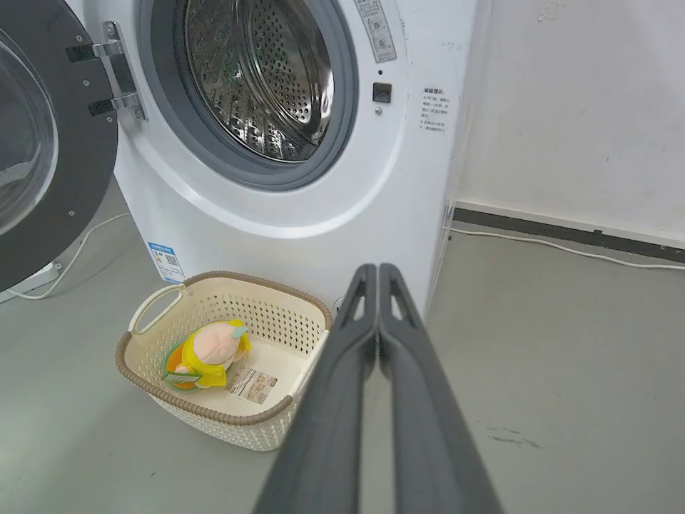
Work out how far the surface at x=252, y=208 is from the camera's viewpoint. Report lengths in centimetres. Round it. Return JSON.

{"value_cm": 62}

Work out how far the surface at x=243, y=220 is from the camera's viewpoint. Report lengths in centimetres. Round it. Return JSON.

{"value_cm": 64}

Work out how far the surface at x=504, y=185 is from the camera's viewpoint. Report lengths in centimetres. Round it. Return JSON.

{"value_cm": 94}

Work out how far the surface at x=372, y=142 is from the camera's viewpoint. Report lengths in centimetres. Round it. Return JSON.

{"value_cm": 46}

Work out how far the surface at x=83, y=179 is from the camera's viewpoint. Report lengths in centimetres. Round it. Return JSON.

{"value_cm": 55}

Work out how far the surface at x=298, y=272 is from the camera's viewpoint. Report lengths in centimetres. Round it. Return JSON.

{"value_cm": 64}

